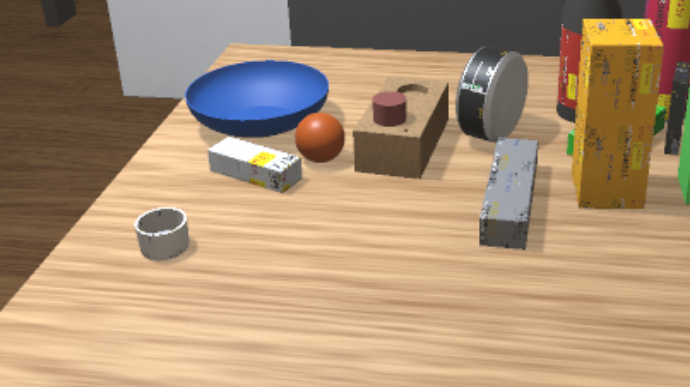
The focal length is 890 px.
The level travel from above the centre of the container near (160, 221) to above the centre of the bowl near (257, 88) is 21 centimeters.
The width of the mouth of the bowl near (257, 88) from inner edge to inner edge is 13 centimeters.
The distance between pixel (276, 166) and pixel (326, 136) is 5 centimeters.
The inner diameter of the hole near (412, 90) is 3 centimeters.
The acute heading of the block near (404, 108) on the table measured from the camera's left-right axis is 72 deg.
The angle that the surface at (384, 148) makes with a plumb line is 0 deg.
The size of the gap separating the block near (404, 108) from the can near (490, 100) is 2 centimeters.
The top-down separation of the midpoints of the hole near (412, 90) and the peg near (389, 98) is 6 centimeters.
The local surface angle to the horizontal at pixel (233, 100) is 30 deg.
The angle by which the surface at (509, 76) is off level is 89 deg.
